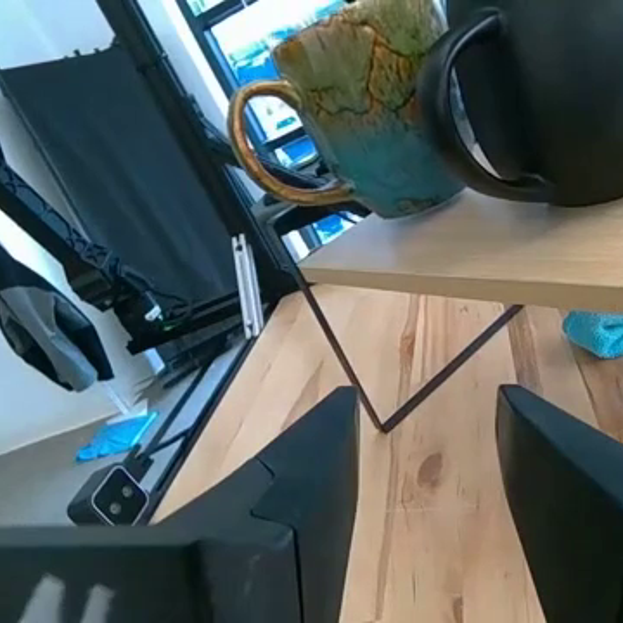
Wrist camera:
my fingertips and the mottled brown mug seen at x=348, y=61, less than 20 in apart? Answer yes or no.
Yes
my fingertips and the handle seen at x=338, y=192, less than 20 in apart? Answer yes or no.
Yes
